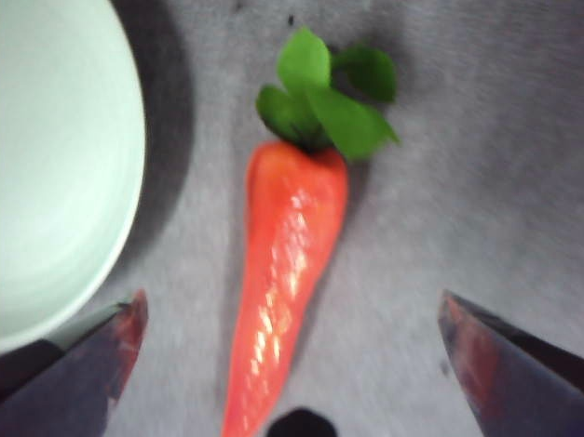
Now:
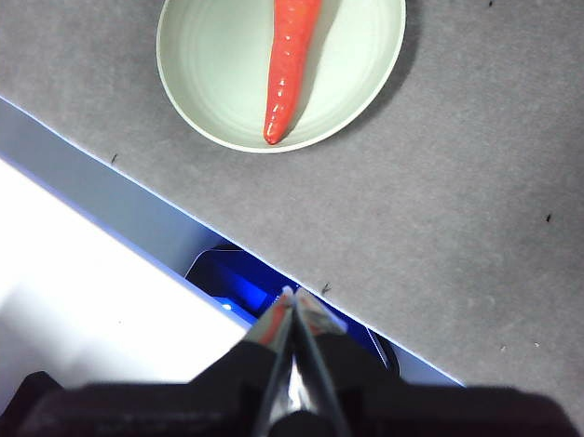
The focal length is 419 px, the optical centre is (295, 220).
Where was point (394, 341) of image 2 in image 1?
out of view
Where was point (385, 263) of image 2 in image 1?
out of view
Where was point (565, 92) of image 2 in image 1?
[432, 164]
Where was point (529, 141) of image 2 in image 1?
[391, 254]
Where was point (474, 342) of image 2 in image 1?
out of view
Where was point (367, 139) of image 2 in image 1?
[160, 283]
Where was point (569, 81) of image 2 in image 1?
[435, 144]
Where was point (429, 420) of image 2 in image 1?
on the gripper
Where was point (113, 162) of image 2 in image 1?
out of view
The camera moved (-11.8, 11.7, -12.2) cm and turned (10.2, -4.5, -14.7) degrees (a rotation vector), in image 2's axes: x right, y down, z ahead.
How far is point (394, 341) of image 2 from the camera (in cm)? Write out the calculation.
Same point in image 1: out of view, so can't triangulate
Depth by eye ~ 30.7 cm
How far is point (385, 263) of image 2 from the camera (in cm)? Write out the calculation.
Same point in image 1: out of view, so can't triangulate
Depth by eye ~ 31.5 cm
